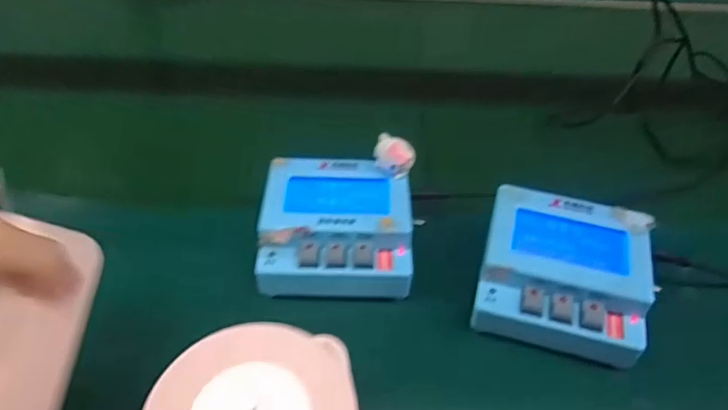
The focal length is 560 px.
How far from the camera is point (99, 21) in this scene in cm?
72.6

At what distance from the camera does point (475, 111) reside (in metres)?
0.58

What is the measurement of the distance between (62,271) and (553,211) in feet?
0.98

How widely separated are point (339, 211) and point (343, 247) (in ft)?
0.08

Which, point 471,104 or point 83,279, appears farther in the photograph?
point 471,104

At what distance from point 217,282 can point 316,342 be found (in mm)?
237

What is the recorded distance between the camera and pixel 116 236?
48.8cm

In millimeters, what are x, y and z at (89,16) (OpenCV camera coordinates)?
(-353, -243, 718)

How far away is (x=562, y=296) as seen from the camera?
344 millimetres

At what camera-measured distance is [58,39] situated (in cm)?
70.5

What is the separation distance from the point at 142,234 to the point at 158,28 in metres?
0.38

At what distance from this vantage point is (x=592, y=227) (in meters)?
0.38

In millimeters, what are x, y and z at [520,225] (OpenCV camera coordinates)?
(105, 14, 374)

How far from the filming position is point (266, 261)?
14.42 inches

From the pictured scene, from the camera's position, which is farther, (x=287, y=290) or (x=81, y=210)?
(x=81, y=210)

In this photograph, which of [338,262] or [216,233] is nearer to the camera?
[338,262]

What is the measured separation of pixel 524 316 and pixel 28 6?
0.68m

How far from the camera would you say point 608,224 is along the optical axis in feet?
1.23

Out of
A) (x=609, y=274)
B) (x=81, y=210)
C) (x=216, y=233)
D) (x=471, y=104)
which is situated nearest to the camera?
(x=609, y=274)

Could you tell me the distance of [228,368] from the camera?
0.29 metres

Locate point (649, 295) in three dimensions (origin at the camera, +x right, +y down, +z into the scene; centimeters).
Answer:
(16.9, 5.4, 33.2)

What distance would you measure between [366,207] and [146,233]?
231mm

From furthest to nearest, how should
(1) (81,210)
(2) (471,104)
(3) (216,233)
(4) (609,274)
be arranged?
1. (2) (471,104)
2. (3) (216,233)
3. (1) (81,210)
4. (4) (609,274)
